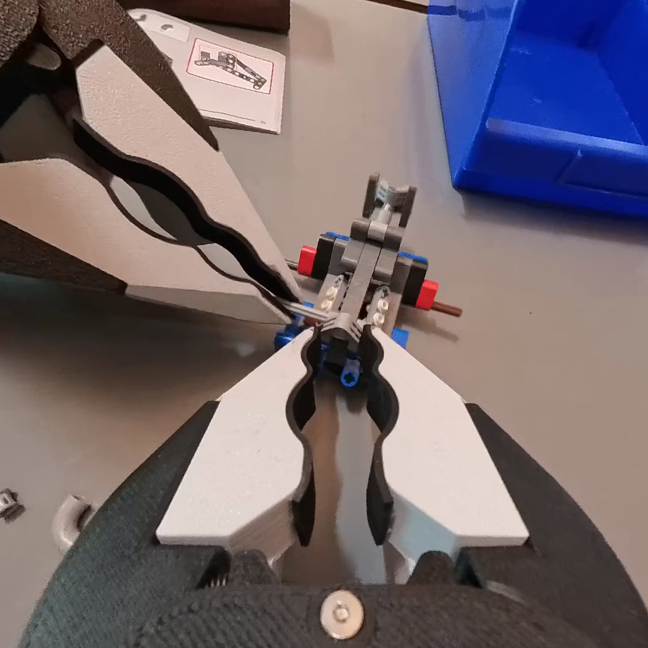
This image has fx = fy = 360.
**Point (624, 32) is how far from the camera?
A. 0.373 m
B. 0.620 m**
A.

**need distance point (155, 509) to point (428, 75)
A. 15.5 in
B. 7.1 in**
A.

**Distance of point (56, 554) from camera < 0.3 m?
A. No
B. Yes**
B.

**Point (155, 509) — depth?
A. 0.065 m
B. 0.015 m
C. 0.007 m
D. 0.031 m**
A.

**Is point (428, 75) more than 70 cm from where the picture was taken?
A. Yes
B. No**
B.

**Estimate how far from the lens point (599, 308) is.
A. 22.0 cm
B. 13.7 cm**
A.

